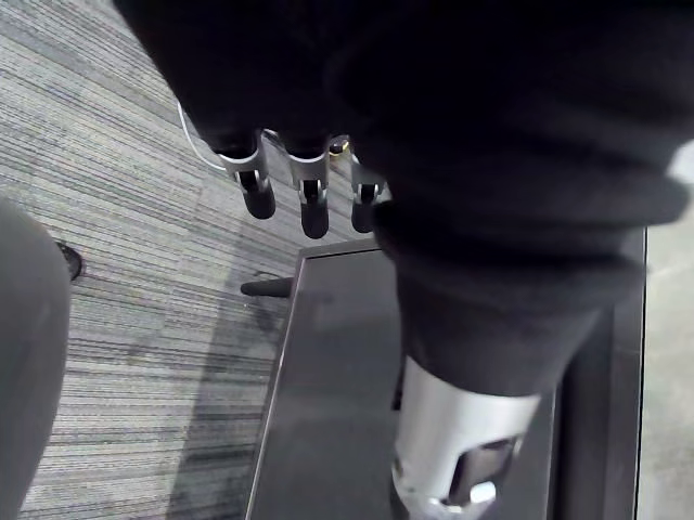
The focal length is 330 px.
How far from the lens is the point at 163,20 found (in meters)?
0.062

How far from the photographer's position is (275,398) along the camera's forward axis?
1.536ft

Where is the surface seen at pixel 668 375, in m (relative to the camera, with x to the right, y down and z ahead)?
(0.177, 0.059, 0.184)

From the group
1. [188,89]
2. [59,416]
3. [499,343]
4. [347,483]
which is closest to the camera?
[499,343]

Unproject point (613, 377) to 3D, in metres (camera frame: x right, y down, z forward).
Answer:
(0.159, 0.066, 0.202)

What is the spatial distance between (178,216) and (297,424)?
42.4cm

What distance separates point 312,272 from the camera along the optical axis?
0.466 meters

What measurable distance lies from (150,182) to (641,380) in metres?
0.681

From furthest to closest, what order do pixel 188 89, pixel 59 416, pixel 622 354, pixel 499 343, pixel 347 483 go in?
pixel 59 416, pixel 347 483, pixel 622 354, pixel 188 89, pixel 499 343

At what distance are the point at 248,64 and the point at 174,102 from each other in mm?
665

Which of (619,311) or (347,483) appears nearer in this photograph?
(619,311)

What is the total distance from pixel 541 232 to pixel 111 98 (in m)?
0.709

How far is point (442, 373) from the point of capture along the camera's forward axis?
0.071 metres

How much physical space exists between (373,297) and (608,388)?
0.717 feet

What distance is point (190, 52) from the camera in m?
0.069

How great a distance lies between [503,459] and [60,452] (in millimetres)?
661

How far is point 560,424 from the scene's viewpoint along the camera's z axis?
21.6cm

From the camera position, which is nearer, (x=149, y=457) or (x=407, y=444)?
(x=407, y=444)

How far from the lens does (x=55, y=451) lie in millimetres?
480

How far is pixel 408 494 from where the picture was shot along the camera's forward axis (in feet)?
0.318

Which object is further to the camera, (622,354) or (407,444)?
(622,354)

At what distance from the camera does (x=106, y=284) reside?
1.719 feet

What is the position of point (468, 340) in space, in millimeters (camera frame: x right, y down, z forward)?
(22, 13, 63)
